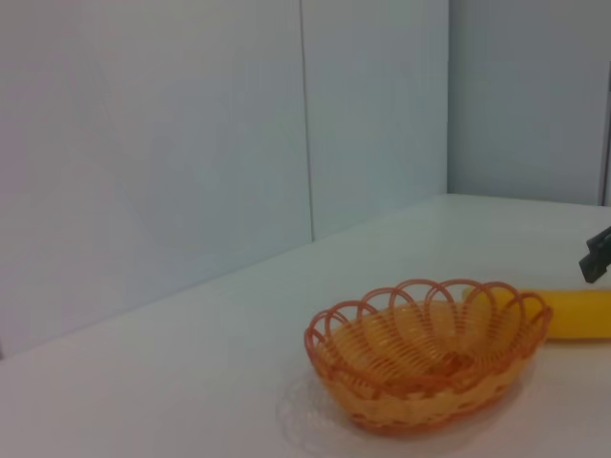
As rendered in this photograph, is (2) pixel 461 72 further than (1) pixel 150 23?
Yes

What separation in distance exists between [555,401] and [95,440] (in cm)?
27.8

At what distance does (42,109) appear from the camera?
0.45 m

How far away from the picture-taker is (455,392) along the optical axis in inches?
12.47

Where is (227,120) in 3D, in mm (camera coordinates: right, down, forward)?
(-73, -113, 593)

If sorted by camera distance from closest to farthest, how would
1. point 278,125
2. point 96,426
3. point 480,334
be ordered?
point 96,426, point 480,334, point 278,125

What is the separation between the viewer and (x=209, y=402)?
0.38 m

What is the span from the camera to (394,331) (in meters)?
0.42

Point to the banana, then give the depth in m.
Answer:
[577,316], 0.425 m

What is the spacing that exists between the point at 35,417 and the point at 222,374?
0.12 metres

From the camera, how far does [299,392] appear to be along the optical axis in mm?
385

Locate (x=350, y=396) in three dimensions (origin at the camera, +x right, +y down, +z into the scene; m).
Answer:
(0.029, 0.091, 0.323)

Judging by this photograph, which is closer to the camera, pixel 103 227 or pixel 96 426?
pixel 96 426

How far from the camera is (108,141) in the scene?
1.625ft

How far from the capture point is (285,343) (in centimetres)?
45.9

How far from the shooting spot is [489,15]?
904 millimetres

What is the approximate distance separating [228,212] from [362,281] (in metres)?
0.16

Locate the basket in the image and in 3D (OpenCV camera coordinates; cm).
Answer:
(430, 352), at (9.3, 8.6, 41.6)

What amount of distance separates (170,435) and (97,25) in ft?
1.06
